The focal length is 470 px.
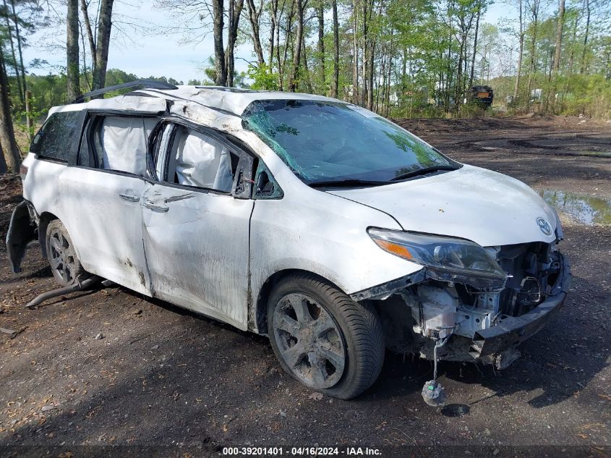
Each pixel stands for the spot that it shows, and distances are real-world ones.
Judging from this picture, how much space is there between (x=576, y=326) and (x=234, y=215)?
2.90m

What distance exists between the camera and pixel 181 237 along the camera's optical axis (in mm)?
3500

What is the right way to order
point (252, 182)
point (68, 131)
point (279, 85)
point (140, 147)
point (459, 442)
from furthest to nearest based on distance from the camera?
point (279, 85), point (68, 131), point (140, 147), point (252, 182), point (459, 442)

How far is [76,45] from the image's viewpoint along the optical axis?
39.7ft

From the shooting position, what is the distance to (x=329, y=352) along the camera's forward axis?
2.91 m

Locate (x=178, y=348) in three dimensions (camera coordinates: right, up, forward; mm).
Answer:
(-988, -932, 3709)

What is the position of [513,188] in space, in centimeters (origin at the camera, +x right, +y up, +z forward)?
(150, 29, 344)

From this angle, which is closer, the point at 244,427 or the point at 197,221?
the point at 244,427

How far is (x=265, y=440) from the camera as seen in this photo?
2656mm

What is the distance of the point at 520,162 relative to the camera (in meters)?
13.3

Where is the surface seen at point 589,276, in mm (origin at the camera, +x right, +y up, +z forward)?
(2945, -487, 4922)

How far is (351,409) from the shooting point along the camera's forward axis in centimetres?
288

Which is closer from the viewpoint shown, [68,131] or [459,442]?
[459,442]

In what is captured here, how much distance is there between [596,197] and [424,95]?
94.0 feet

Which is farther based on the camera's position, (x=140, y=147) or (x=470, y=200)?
(x=140, y=147)

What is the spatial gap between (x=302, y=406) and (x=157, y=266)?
164 cm

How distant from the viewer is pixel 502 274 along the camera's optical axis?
8.41 ft

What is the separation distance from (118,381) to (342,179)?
6.88ft

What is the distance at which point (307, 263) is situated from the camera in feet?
9.16

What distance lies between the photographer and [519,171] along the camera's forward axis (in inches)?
464

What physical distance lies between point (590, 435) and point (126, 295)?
13.5 feet

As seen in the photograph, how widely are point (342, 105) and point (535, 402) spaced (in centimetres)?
281

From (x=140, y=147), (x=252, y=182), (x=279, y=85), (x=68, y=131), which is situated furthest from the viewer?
(x=279, y=85)
